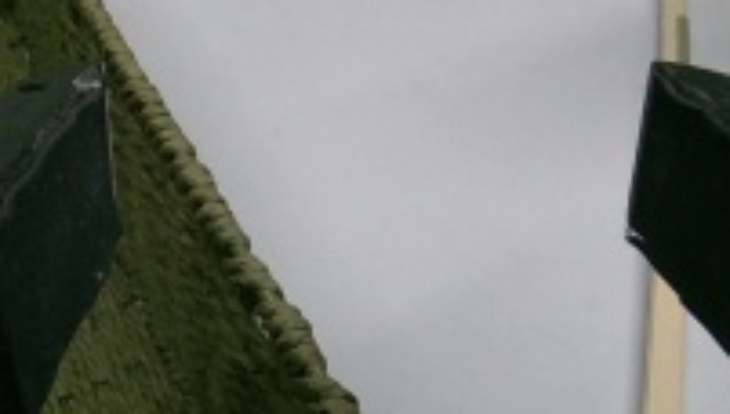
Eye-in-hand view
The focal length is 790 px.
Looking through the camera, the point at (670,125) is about 0.09 metres away.
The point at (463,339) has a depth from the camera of 0.28 metres.
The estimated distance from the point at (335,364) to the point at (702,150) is 0.20 metres.
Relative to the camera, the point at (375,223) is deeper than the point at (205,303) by 0.13 metres.
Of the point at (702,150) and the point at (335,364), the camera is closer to the point at (702,150).
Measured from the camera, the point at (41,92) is 0.09 metres away.
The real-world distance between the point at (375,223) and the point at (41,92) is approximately 0.22 metres.
